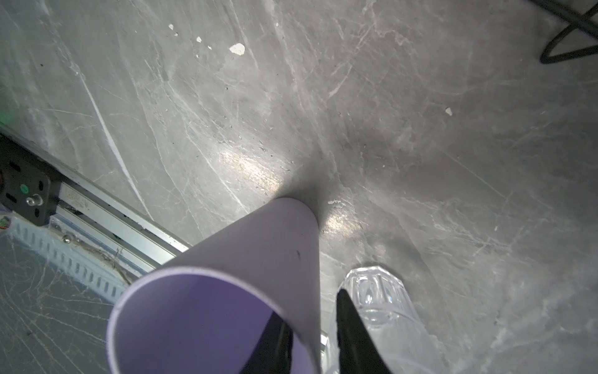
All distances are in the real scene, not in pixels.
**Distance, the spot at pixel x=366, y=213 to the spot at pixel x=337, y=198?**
approximately 2.9 cm

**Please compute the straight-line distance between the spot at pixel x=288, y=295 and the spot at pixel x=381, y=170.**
approximately 12.5 cm

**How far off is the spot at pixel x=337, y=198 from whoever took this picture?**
approximately 18.9 cm

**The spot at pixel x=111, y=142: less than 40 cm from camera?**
yes

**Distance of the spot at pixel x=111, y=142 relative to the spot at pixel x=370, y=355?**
approximately 28.3 cm

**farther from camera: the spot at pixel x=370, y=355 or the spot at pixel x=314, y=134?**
the spot at pixel x=314, y=134

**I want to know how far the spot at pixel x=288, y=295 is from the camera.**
approximately 8.9 cm

